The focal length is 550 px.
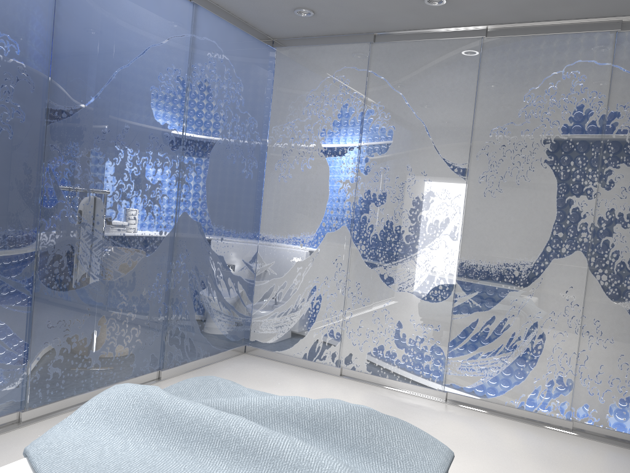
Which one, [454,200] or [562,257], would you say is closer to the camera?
[562,257]

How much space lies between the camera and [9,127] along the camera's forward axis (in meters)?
2.77

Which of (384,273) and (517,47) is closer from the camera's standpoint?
(517,47)

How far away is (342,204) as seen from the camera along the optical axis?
4409mm

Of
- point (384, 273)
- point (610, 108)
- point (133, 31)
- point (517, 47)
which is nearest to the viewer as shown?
point (133, 31)

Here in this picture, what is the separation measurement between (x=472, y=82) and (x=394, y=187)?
948mm

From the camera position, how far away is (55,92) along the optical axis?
2.95m

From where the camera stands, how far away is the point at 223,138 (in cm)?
424

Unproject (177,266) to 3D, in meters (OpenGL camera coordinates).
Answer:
(-0.99, -0.22, -3.94)

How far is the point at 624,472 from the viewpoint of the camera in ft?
10.3

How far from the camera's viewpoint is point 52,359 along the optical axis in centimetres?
312

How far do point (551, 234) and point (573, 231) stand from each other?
140 millimetres

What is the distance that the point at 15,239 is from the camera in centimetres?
287

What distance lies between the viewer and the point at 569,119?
3690 millimetres

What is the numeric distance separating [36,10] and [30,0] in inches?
2.0

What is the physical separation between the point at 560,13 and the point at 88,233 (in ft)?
10.8

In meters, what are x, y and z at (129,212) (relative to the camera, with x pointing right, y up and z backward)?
(-1.19, 0.15, -3.51)

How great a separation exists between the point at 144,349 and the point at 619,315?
3.19 metres

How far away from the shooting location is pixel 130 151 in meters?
3.46

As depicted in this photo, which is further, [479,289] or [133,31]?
[479,289]

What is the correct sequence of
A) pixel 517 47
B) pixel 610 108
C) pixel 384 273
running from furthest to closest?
pixel 384 273, pixel 517 47, pixel 610 108

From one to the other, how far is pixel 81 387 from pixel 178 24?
2.44m

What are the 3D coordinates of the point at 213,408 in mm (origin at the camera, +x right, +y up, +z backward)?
(-363, -616, -1955)
